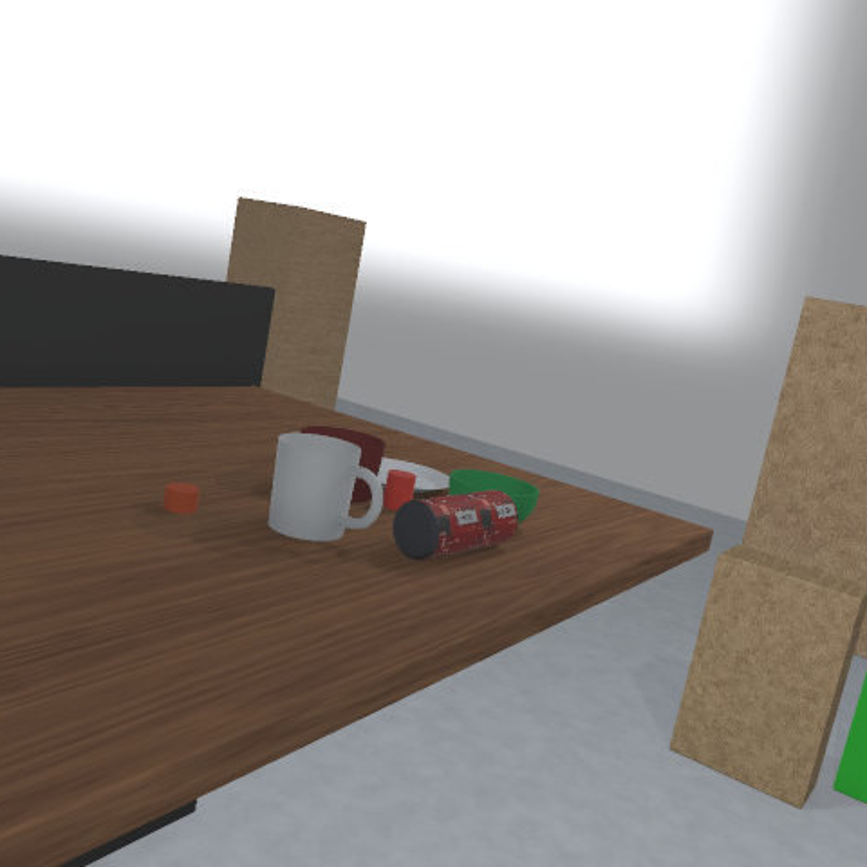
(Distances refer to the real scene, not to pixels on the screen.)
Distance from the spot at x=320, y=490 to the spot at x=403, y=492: 173mm
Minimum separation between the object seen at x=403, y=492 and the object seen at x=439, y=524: 78mm
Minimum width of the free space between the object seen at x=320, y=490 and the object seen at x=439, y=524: 19mm
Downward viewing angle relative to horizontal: 10 deg
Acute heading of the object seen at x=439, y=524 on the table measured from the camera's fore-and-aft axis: 37 deg
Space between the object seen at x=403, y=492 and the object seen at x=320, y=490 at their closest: 103mm
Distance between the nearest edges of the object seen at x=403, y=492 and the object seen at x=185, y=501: 212mm
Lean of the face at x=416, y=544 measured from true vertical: 2 deg
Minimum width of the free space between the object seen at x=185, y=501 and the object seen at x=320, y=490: 65mm
